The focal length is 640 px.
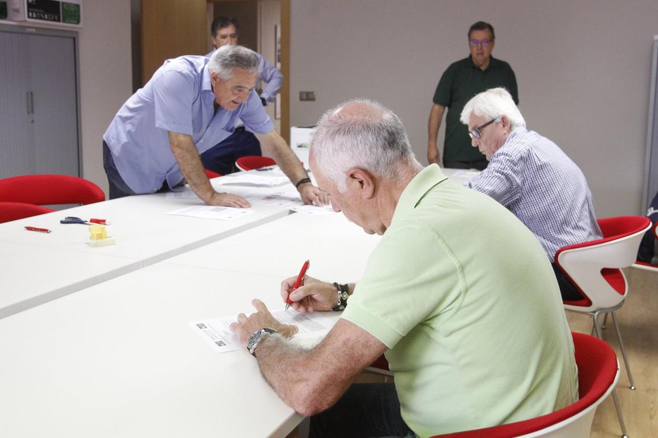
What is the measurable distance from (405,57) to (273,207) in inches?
154

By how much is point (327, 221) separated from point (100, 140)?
170 inches

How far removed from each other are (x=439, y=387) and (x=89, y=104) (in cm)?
595

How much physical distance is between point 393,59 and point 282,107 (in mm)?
1359

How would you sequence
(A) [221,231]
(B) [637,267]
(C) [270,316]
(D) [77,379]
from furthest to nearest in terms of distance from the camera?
(B) [637,267]
(A) [221,231]
(C) [270,316]
(D) [77,379]

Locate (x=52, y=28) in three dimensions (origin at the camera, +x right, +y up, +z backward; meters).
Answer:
(-2.55, 1.76, -5.92)

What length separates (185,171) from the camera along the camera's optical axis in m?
3.08

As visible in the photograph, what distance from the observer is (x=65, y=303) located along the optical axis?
1736mm

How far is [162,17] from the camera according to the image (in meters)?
6.87

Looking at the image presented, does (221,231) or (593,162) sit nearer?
(221,231)

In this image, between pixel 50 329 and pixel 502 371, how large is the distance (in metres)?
1.06

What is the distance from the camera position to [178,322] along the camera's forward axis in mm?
1608

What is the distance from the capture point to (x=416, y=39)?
21.3 feet

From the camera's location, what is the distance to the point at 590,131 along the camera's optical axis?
6039 millimetres

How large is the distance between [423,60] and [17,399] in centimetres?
585

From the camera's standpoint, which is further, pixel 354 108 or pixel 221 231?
pixel 221 231

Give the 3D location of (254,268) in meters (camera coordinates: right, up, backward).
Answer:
(-0.25, -0.16, -2.12)

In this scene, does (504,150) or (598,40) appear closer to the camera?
(504,150)

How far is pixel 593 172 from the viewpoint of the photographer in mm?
6086

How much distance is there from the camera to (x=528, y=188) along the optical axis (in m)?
2.82

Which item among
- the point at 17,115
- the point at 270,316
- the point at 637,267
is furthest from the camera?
the point at 17,115

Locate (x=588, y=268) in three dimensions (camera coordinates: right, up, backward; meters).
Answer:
(1.06, -0.20, -2.61)

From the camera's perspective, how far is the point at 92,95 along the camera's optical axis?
6383 mm
